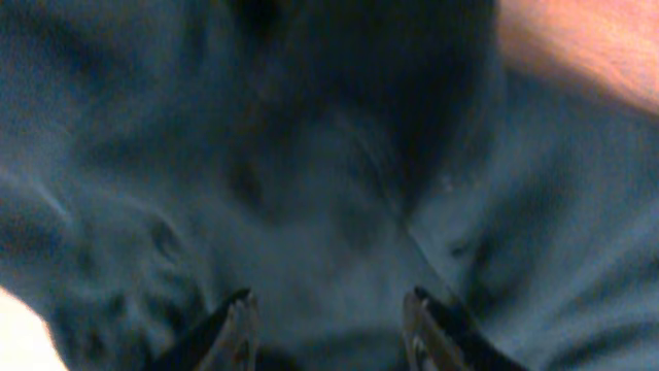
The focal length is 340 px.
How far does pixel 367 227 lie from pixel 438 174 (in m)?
0.038

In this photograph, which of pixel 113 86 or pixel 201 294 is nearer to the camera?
pixel 113 86

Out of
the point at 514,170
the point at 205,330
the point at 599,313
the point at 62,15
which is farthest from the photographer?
the point at 599,313

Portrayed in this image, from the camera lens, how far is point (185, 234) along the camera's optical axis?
147mm

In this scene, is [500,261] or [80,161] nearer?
[80,161]

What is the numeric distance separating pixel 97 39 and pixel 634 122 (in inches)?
8.11

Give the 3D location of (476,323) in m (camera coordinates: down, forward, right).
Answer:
(0.068, 0.166, 0.072)

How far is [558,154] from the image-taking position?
13.8cm

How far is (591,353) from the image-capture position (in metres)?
0.177

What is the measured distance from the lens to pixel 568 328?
168 millimetres

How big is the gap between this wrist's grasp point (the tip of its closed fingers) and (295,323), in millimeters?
83

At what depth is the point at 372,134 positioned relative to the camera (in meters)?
0.133

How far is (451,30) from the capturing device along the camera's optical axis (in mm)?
117

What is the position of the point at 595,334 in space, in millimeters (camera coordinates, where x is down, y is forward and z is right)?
(77, 171, 137)

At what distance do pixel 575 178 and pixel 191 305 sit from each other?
183 mm

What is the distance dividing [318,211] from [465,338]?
8.5cm

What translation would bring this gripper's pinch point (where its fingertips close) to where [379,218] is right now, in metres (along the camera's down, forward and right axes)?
(-0.019, 0.051, 0.022)

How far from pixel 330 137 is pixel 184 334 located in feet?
0.403

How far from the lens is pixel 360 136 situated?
0.436 feet

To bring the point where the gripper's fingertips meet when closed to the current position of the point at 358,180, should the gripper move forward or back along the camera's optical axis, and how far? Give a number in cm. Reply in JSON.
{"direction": "forward", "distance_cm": 4.4}

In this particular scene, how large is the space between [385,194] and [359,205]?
0.039 ft

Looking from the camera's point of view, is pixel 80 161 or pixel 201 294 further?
pixel 201 294

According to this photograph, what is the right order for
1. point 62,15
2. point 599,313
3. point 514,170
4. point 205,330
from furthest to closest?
point 599,313 > point 514,170 > point 62,15 > point 205,330

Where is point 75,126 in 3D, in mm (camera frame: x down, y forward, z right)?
(-23, 128, -99)

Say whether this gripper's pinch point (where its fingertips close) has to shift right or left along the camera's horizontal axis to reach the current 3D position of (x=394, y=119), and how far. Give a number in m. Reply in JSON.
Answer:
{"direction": "right", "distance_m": 0.026}

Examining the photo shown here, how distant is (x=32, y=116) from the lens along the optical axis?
125 mm

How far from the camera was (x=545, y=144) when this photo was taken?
0.450ft
